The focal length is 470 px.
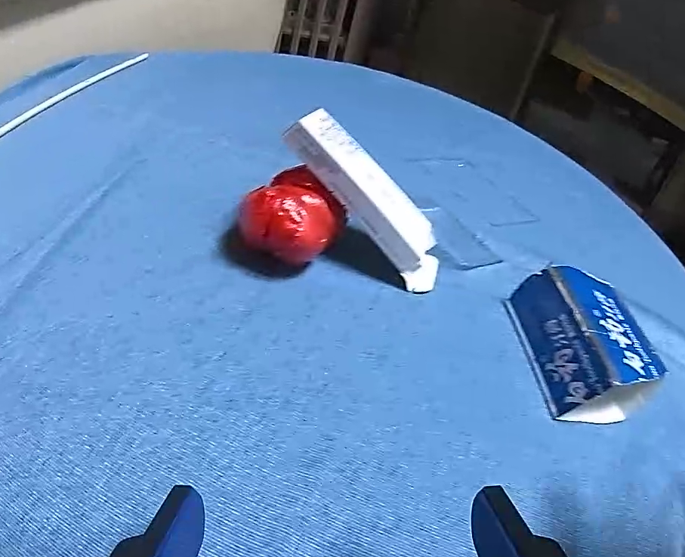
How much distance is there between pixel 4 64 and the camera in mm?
450

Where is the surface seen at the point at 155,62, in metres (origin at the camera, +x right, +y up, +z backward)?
(-0.251, 0.311, -0.561)

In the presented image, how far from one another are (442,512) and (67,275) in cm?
22.9

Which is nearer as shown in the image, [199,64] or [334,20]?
[199,64]

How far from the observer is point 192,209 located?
0.30 metres

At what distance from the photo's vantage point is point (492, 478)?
189 mm

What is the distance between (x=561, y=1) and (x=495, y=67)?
0.58 metres

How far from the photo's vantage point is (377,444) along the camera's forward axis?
19.2cm

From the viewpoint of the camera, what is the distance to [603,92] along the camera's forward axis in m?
2.27

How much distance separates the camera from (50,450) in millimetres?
156

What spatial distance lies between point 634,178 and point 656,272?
2.59 meters

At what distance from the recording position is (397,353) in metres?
0.23

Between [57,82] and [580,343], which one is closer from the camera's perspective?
[580,343]

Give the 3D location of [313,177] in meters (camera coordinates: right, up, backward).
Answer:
(-0.016, 0.058, -0.261)

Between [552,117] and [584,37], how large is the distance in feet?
1.89

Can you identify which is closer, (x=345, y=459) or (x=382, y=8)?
(x=345, y=459)

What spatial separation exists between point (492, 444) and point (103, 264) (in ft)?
0.76

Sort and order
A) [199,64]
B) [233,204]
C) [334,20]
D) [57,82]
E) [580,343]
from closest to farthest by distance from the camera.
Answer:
[580,343], [233,204], [57,82], [199,64], [334,20]

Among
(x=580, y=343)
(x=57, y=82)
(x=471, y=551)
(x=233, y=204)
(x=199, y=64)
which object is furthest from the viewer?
(x=199, y=64)

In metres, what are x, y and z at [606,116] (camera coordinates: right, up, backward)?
(1.542, 1.038, -2.345)

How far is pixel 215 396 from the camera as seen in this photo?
0.19 meters

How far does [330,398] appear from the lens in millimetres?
205

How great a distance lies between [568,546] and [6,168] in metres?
0.46
